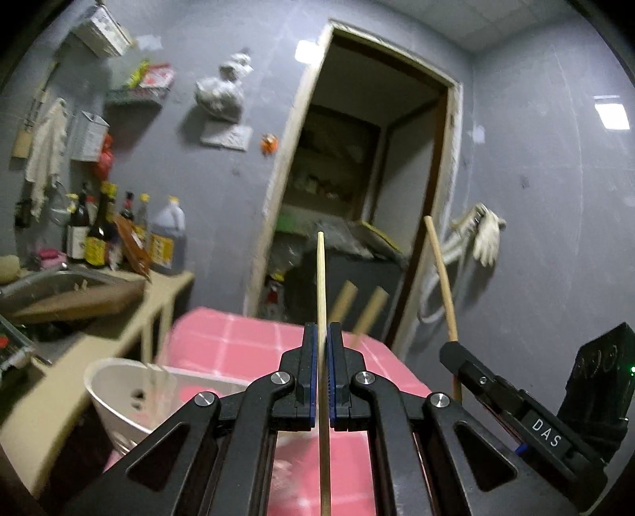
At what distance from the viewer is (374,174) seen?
2.045m

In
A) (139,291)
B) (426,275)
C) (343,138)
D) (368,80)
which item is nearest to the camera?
(139,291)

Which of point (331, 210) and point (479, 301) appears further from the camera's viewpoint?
point (331, 210)

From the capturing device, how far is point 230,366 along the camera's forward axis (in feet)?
1.161

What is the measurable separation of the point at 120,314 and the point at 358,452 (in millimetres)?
505

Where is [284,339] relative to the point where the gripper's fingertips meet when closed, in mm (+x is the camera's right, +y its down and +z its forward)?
(-72, 115, 359)

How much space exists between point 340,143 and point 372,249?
3.959 ft

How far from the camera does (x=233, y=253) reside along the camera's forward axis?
0.821 m

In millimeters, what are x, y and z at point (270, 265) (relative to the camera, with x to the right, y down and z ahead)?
(-427, -24, 2105)

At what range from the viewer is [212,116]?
682 mm

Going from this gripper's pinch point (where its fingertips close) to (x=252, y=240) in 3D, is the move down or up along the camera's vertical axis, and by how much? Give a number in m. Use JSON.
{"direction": "up", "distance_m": 0.132}

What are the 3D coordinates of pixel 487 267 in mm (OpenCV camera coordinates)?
(677, -3, 812)

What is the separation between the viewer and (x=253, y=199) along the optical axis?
2.620 ft

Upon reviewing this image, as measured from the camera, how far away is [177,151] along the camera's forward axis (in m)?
0.686

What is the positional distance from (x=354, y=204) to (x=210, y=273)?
1663 millimetres

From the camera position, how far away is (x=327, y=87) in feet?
5.314

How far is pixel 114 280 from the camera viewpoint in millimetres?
501

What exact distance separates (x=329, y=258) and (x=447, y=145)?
850 mm

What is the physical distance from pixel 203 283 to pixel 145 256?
0.244m

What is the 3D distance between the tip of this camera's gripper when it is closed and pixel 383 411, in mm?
73

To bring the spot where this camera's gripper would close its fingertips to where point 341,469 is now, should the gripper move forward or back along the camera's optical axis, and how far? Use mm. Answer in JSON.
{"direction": "forward", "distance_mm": 86}

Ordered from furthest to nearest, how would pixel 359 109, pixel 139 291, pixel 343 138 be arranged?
1. pixel 343 138
2. pixel 359 109
3. pixel 139 291

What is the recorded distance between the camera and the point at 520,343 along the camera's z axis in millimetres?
585

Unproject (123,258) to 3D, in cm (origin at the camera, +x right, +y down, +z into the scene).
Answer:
(-64.7, -3.3, 61.5)

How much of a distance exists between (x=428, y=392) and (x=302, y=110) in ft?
3.126

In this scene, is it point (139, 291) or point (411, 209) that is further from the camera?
point (411, 209)

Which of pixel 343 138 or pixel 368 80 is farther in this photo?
pixel 343 138
